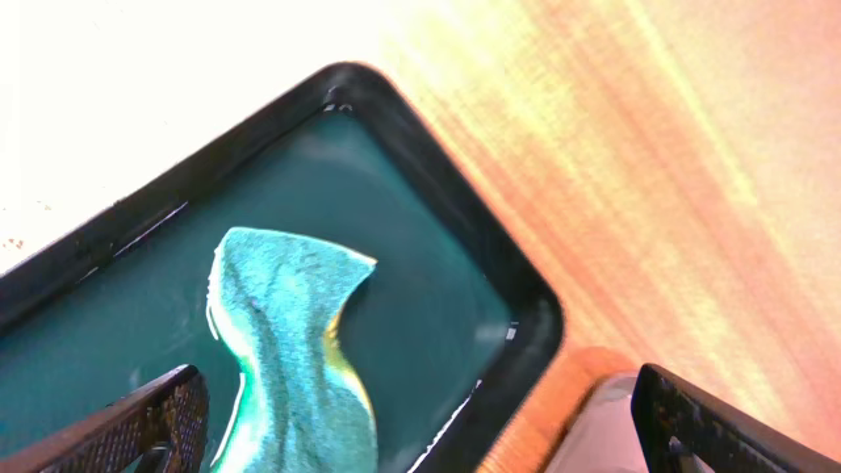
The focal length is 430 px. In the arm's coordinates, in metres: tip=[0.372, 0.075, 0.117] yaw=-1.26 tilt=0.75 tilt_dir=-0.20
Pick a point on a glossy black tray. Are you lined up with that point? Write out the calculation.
Glossy black tray: at (331, 170)
Going straight down, the gripper lands at: (325, 353)
Error right in the image ~ 0.006 m
Error up in the image ~ 0.094 m
Image right, in the arm's axes = (cos(yaw), sin(yaw)) = (cos(-1.26), sin(-1.26)) = (0.306, -0.952)
Image up, in the arm's axes = (-sin(yaw), cos(yaw)) = (0.952, 0.306)
Move = error right * image right + error up * image up = 0.006 * (0.306, -0.952) + 0.094 * (0.952, 0.306) = (0.091, 0.023) m
Target = tip + move = (0.372, 0.075) + (0.091, 0.023) = (0.463, 0.098) m
Length of the move = sqrt(0.091**2 + 0.023**2) = 0.094 m
Lined up (within 0.02 m)? 0.094 >= 0.02, so no
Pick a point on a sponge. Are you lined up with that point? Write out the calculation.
Sponge: at (287, 276)
Going straight down, the gripper lands at: (325, 353)
Error right in the image ~ -0.017 m
Error up in the image ~ 0.032 m
Image right, in the arm's axes = (cos(yaw), sin(yaw)) = (cos(-1.26), sin(-1.26)) = (0.306, -0.952)
Image up, in the arm's axes = (-sin(yaw), cos(yaw)) = (0.952, 0.306)
Move = error right * image right + error up * image up = -0.017 * (0.306, -0.952) + 0.032 * (0.952, 0.306) = (0.025, 0.026) m
Target = tip + move = (0.372, 0.075) + (0.025, 0.026) = (0.397, 0.101) m
Length of the move = sqrt(0.025**2 + 0.026**2) = 0.036 m
Lined up (within 0.02 m)? 0.036 >= 0.02, so no
